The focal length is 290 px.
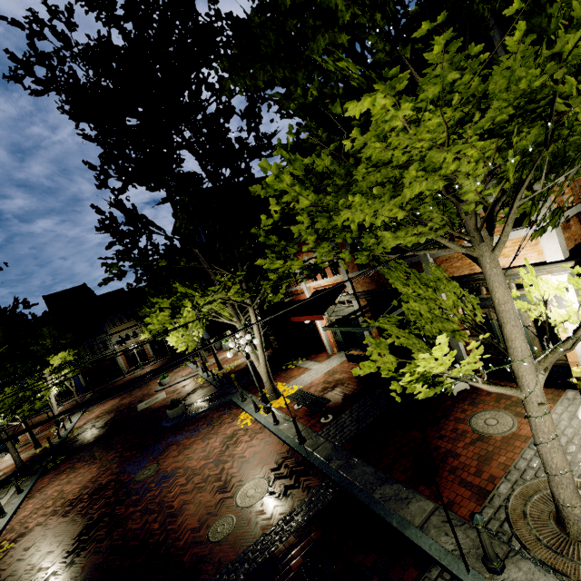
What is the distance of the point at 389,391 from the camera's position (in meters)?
10.3

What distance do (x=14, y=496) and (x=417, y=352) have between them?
65.8 feet

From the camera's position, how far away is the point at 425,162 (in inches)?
121

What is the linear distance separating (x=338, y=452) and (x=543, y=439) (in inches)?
204

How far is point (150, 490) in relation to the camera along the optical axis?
10.3 m

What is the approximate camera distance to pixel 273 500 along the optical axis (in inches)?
300

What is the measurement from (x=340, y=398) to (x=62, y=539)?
34.0 feet

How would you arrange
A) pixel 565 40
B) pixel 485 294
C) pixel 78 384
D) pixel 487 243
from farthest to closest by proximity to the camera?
pixel 78 384
pixel 485 294
pixel 487 243
pixel 565 40

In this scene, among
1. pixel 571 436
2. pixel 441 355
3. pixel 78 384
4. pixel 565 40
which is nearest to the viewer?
pixel 565 40

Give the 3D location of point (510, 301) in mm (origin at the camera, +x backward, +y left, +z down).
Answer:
(-4262, -3230, 166)

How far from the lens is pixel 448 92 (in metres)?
2.33

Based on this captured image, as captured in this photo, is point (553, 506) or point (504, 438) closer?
point (553, 506)

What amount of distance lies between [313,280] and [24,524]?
15.9m

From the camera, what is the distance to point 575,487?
14.2 ft

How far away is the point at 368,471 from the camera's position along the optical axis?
281 inches

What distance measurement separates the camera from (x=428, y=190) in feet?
11.0

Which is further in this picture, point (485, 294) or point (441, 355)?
point (485, 294)

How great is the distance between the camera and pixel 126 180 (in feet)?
41.3

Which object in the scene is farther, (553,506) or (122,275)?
(122,275)

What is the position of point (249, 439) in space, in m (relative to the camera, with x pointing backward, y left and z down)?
(-11.09, 1.58, 5.70)

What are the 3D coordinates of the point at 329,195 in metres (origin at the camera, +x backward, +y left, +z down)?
(-3.51, -0.47, -1.15)

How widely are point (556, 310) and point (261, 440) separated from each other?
9.51 meters

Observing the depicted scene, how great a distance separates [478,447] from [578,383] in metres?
2.59
